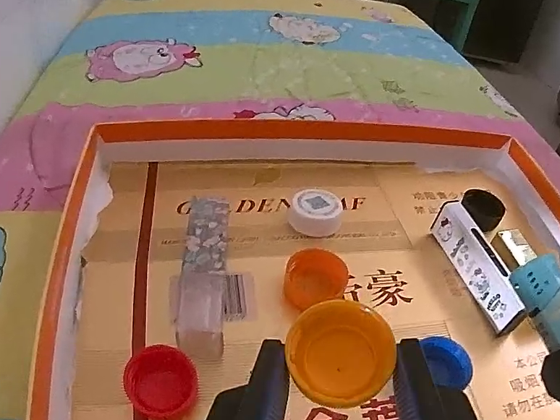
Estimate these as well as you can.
Should I advise someone starting from the white cap at pixel [317, 210] to search to the right in the image for the red cap at pixel [160, 380]?
no
If the camera were pointing due south, would the red cap at pixel [160, 380] be east or west of the white cap at pixel [317, 210]?
east
To centre the shallow orange-rimmed box at pixel [145, 142] in the photo, should the shallow orange-rimmed box at pixel [145, 142] be slid left or right, as seen from the camera?
right
If you stood in front of the camera facing into its lens, which hand would be on the side of the blue cap at pixel [450, 366]: left or right?
left
Would a gripper starting at the left edge of the image have less or more risk of hitting the shallow orange-rimmed box at pixel [145, 142] than one at the right edge?
more
If the camera swivels sideways, in which direction, right or left, does the blue cap at pixel [450, 366] get centred before it is lost?
right
